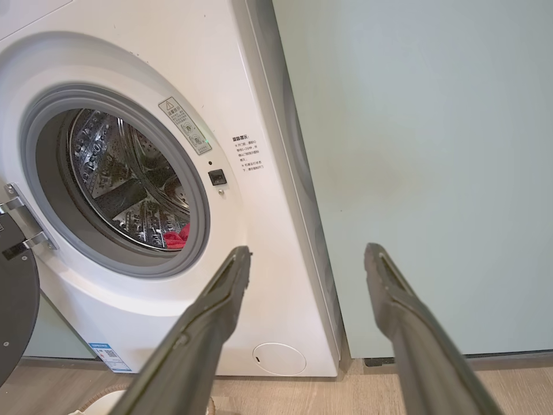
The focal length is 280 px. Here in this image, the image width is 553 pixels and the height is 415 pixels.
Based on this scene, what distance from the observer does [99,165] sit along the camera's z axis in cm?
72.3

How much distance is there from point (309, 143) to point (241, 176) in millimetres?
103

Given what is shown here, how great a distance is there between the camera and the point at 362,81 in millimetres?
306

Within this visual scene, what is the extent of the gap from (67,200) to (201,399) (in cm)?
62.1

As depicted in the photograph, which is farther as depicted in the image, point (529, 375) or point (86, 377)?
point (86, 377)

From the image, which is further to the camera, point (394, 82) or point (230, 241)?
point (230, 241)

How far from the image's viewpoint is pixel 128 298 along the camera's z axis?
1.966ft

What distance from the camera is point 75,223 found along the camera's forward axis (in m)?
0.559

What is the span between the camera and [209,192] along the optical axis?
43.3 cm

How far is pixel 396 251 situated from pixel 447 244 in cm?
7.0

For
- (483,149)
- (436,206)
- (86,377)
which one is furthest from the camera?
(86,377)

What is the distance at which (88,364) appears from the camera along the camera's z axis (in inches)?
34.10

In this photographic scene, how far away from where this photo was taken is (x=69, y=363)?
2.934ft

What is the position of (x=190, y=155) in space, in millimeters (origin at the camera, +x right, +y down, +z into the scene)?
(-121, -74, 411)

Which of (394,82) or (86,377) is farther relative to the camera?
(86,377)

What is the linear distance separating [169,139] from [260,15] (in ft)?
0.662

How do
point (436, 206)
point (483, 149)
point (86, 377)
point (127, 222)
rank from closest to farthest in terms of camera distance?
1. point (483, 149)
2. point (436, 206)
3. point (127, 222)
4. point (86, 377)

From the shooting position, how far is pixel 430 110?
0.303 metres

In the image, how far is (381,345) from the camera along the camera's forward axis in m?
0.494

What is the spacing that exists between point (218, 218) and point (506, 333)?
20.31 inches

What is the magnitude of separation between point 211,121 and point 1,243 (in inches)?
17.47

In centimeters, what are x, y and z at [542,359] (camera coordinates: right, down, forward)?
(52.3, 30.3, 48.2)

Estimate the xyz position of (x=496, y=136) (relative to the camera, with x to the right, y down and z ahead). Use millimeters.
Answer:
(257, -83, 299)
